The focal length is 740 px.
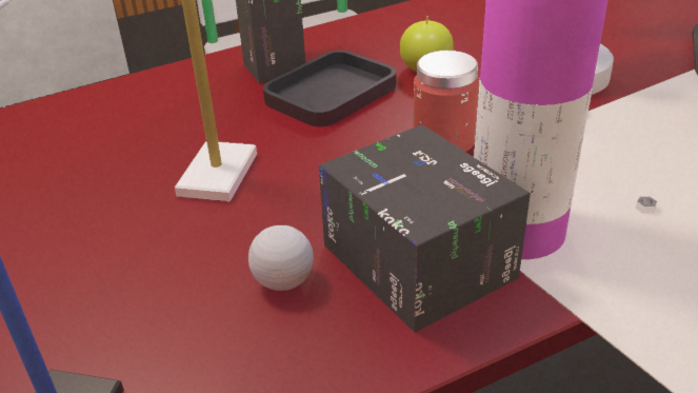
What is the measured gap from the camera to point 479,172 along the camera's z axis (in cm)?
62.1

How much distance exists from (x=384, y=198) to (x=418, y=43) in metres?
0.40

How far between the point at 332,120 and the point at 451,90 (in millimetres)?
170

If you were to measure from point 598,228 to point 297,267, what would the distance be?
28.8 centimetres

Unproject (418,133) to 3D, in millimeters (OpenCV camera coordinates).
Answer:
(63, -57, 676)

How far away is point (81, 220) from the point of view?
741 mm

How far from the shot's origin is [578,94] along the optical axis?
58.0cm

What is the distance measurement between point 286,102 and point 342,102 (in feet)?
0.22

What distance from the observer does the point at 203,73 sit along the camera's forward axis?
0.72 m

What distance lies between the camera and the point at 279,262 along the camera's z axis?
61.0cm

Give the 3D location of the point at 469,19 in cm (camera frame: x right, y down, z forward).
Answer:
(17.7, -26.2, 111.5)

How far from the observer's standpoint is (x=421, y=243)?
54.9 centimetres

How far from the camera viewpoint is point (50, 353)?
0.59 m

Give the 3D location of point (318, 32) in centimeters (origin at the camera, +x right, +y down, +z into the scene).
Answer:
(-4.6, -24.5, 110.4)

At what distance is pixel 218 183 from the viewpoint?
0.76 meters

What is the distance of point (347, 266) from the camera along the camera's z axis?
664 mm
